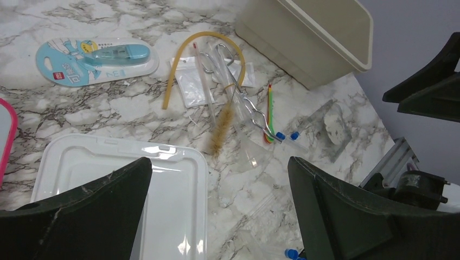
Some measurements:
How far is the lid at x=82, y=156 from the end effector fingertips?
about 240 mm
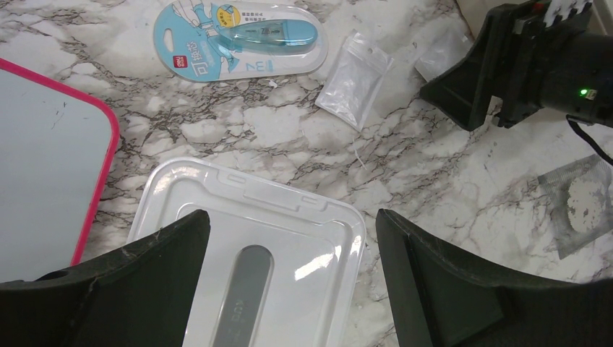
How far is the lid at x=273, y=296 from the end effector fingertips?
about 169 mm
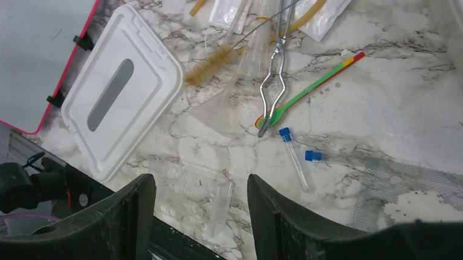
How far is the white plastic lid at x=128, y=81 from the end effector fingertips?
about 361 mm
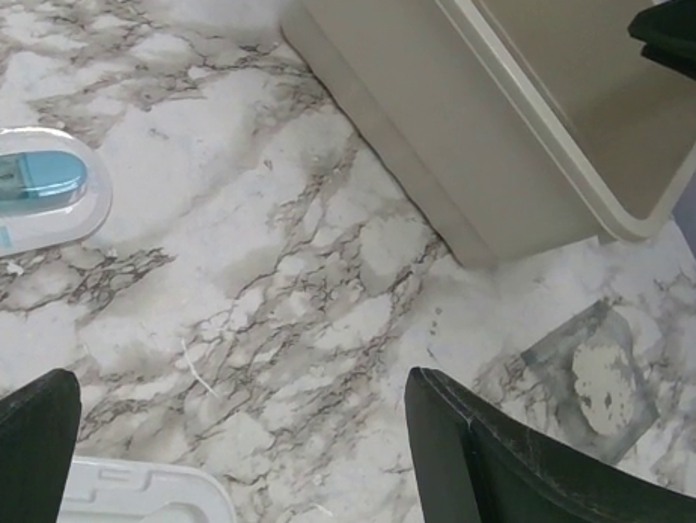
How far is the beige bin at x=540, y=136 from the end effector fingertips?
about 300 mm
